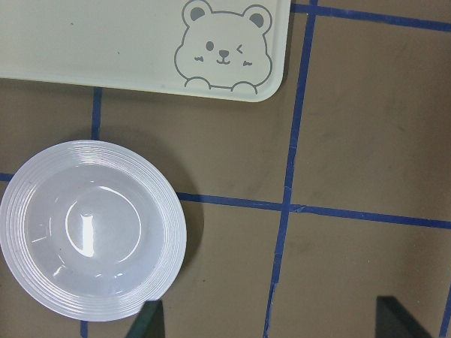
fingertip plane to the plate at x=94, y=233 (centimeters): 27.7
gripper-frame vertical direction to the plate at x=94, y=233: down
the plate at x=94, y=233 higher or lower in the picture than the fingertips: higher
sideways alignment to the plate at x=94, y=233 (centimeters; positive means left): 19.9
